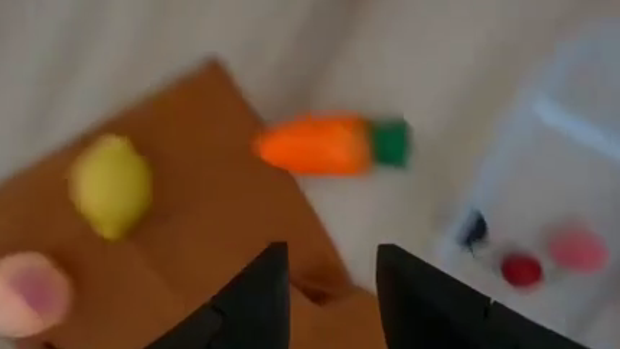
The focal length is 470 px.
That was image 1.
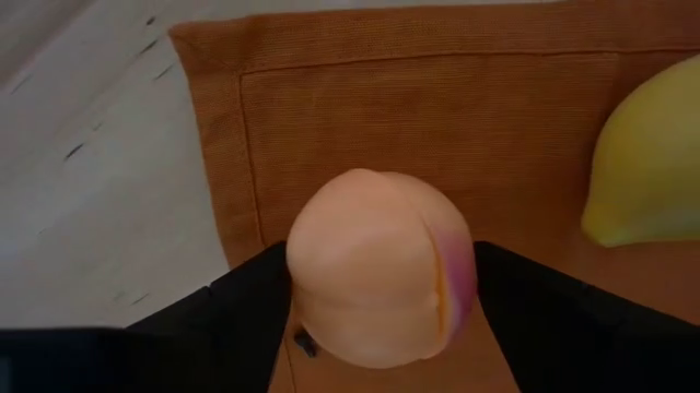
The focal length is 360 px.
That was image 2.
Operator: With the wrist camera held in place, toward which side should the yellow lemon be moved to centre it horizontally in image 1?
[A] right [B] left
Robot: A
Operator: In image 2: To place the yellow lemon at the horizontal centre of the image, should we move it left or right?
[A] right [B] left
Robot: B
